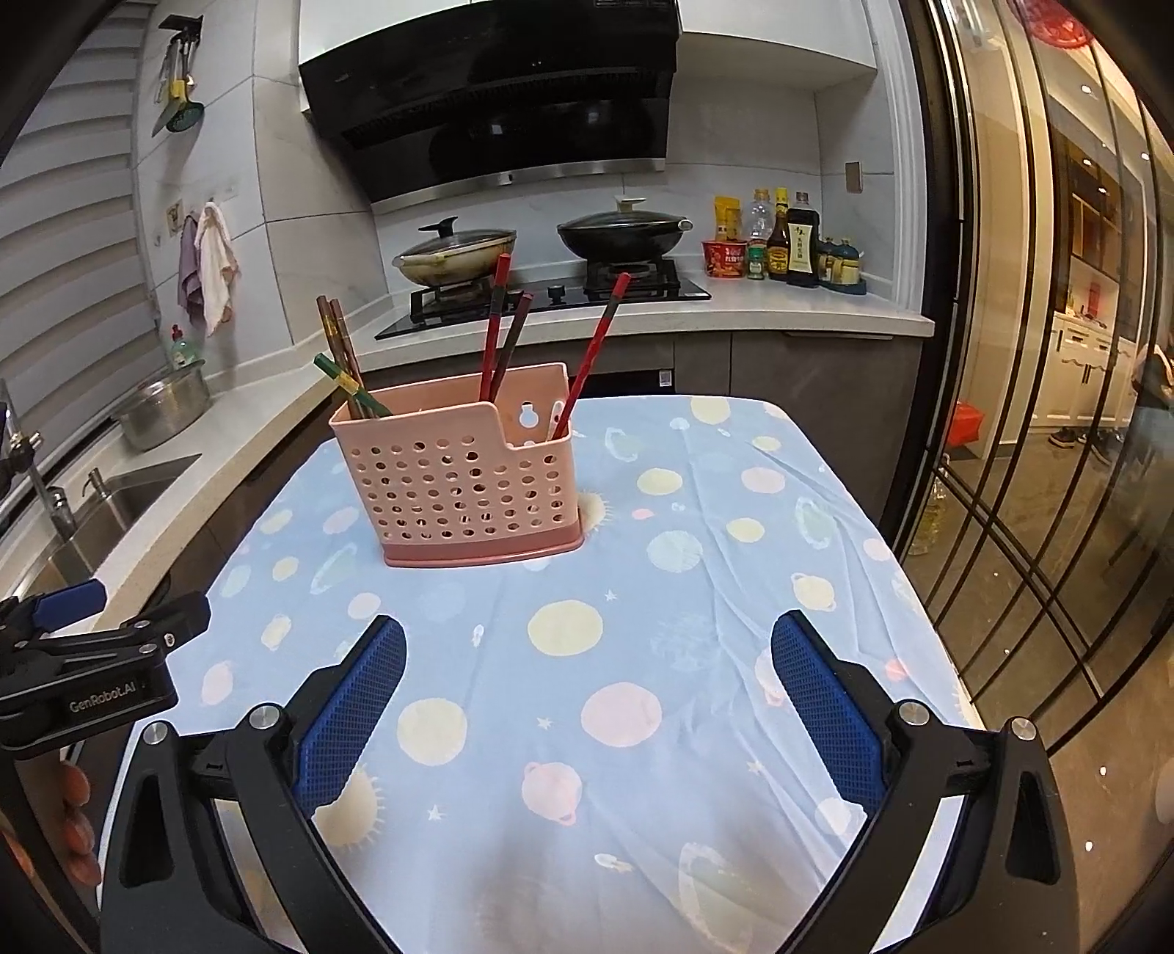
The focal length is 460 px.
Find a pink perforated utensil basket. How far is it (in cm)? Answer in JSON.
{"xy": [450, 481], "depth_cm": 33.4}
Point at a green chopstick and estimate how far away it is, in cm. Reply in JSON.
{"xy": [323, 362], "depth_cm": 25.2}
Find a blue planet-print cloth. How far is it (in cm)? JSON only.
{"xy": [588, 763], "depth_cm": 23.0}
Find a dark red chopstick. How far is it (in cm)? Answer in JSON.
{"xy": [503, 260], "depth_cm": 24.7}
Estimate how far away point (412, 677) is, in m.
0.286
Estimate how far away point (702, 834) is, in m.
0.186
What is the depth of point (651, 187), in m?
1.136
